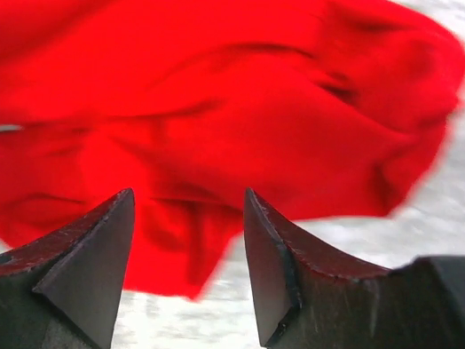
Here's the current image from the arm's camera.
- How far forward is the cloth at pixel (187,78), measured from the fingertips along where the gripper points (millimeters)? Say it as you would aloud.
- Seventy-nine millimetres
